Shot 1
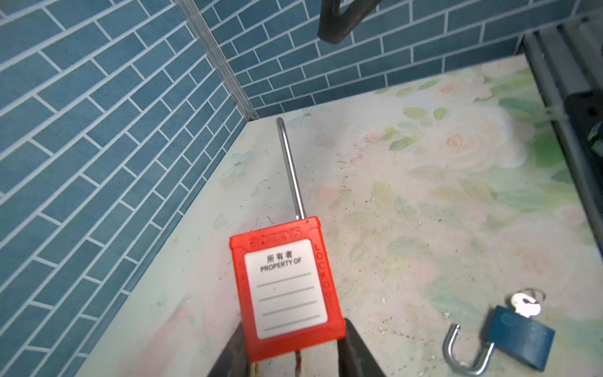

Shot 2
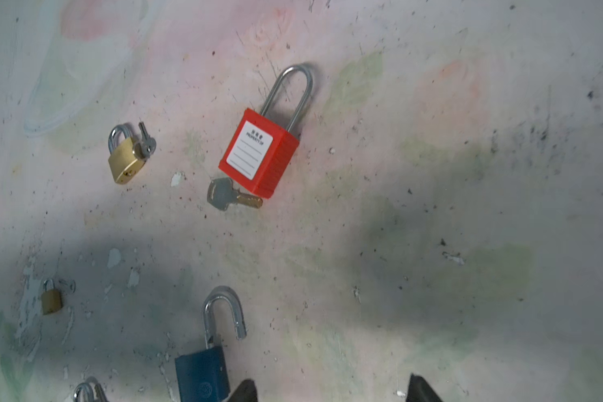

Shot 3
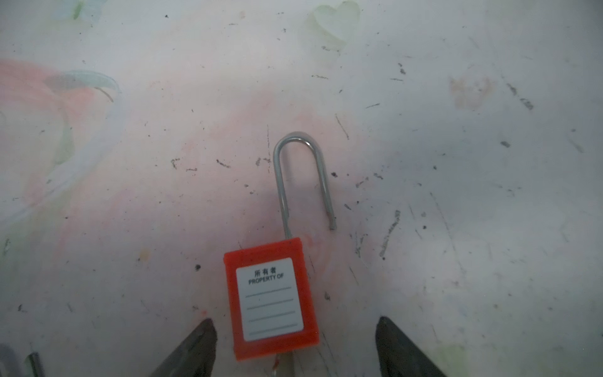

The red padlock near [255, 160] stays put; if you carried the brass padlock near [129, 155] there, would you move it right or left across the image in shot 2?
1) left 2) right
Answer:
2
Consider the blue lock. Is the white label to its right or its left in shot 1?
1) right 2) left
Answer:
2
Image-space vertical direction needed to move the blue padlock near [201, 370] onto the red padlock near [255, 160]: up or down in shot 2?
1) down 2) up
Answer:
2
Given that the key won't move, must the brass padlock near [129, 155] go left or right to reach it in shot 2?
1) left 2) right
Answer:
2
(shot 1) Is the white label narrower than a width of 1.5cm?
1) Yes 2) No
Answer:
2
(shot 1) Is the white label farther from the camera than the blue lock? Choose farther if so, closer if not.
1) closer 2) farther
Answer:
1
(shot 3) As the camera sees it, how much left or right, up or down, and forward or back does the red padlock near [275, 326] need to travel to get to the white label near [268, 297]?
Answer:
0.3cm to the left, then 1.1cm up, then 0.3cm forward
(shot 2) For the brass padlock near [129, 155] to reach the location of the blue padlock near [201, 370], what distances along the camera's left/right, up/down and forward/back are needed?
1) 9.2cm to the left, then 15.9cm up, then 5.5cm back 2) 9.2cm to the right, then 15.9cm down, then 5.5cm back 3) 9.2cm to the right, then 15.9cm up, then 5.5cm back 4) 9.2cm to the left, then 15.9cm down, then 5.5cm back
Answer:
2
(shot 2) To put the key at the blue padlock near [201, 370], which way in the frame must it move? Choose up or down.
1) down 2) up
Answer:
1
